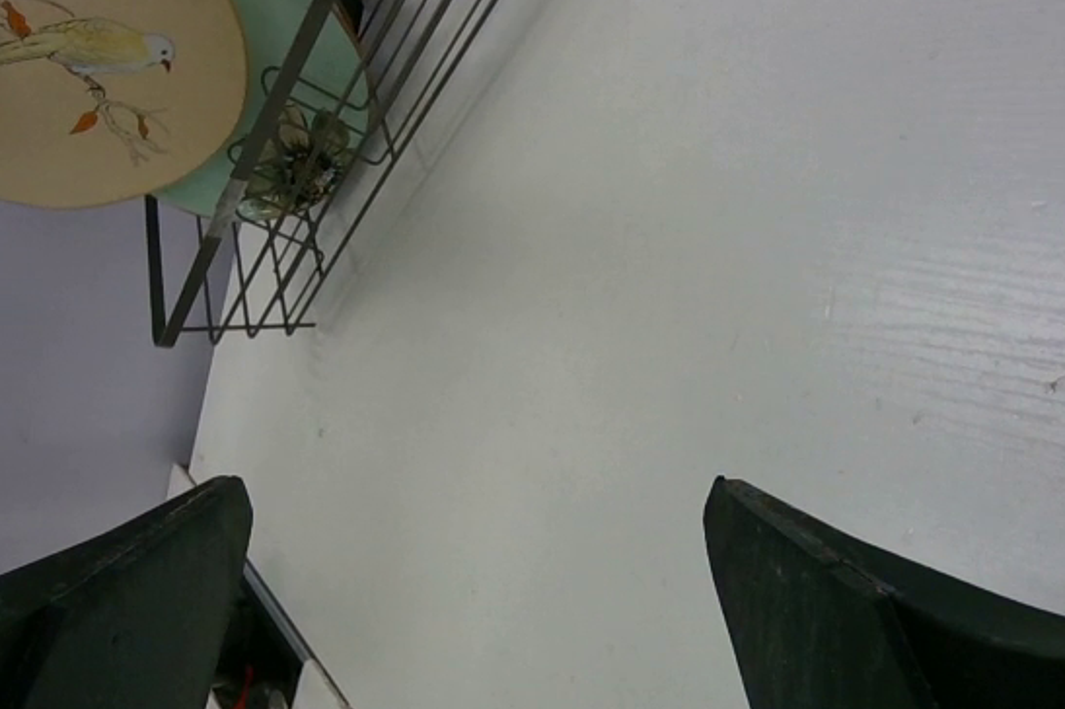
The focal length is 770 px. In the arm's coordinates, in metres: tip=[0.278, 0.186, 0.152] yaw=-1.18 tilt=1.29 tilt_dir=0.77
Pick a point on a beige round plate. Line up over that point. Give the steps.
Beige round plate: pixel (104, 90)
Spot straight below the gripper: (860, 522)
Offset right in the picture ≈ -0.331 m
Offset up in the picture ≈ 0.266 m
Picture right, in the arm's axes = (cos(yaw), sin(yaw)) = (cos(-1.18), sin(-1.18)) = (0.381, -0.925)
Picture up, in the arm's axes = (-sin(yaw), cos(yaw)) = (0.925, 0.381)
Move = offset right × picture right + offset up × picture up = -0.331 × (0.381, -0.925) + 0.266 × (0.925, 0.381) = (0.120, 0.408) m
Target = tip + move = (0.278, 0.186) + (0.120, 0.408) = (0.398, 0.594) m
Length of the move = √(0.120² + 0.408²) = 0.425 m
Lined up before moving (within 0.02 m)? 0.425 ≥ 0.02, so no
